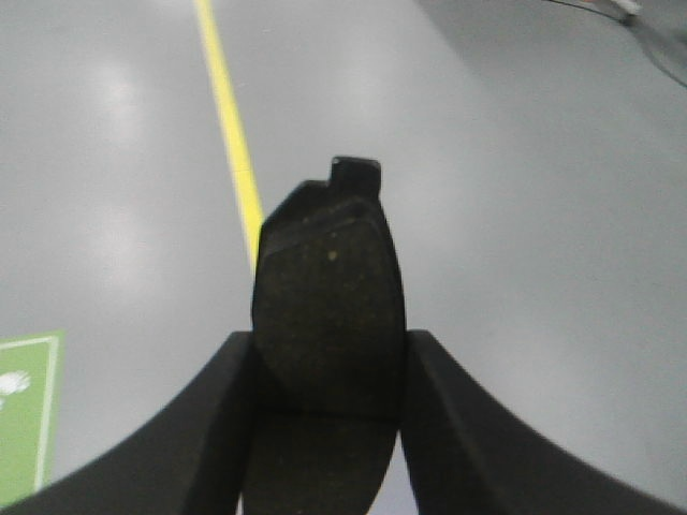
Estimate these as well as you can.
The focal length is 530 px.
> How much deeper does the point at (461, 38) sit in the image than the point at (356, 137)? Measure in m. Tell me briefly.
Around 0.54 metres, I think.
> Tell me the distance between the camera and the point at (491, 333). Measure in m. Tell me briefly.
1.27 metres.
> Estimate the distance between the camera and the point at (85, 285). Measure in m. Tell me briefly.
Estimated at 1.30 metres.
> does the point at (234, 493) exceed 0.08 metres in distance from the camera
Yep
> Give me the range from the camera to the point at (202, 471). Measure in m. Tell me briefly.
About 0.08 metres.
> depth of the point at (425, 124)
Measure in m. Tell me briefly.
1.84 metres, roughly.
